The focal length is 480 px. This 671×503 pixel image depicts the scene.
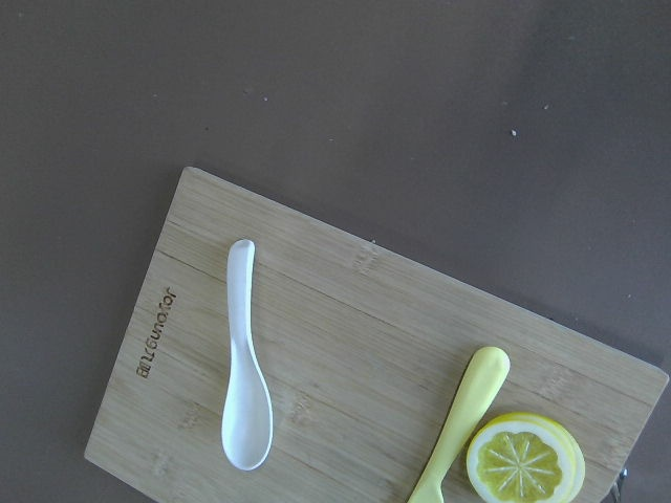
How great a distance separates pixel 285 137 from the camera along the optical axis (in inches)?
13.18

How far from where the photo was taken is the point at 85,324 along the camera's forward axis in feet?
1.253

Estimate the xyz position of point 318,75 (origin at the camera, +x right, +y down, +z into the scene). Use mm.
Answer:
(-13, -118, 327)

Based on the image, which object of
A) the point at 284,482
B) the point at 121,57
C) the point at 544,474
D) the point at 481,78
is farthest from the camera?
the point at 121,57

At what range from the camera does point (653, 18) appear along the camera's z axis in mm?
277

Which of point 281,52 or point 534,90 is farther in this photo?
point 281,52

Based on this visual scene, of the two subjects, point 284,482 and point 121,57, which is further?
point 121,57

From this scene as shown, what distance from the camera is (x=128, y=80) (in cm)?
36.2

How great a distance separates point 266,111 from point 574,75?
0.645 ft

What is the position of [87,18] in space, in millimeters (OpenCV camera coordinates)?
(-190, -176, 367)

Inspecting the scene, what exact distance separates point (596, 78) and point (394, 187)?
0.134 meters

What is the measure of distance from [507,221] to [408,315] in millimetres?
86

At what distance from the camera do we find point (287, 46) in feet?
1.087

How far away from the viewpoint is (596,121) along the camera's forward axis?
28.7 centimetres

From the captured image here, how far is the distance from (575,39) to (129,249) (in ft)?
1.098

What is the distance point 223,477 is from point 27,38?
1.210ft

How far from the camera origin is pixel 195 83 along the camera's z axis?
34.9cm

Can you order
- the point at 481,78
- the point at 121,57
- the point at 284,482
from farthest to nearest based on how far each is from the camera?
1. the point at 121,57
2. the point at 284,482
3. the point at 481,78

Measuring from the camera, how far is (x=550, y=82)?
292 mm

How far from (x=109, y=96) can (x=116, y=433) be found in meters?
0.253

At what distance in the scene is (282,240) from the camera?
321mm

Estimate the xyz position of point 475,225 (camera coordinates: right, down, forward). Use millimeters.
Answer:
(88, -15, 307)

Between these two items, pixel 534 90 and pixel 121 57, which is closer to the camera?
pixel 534 90
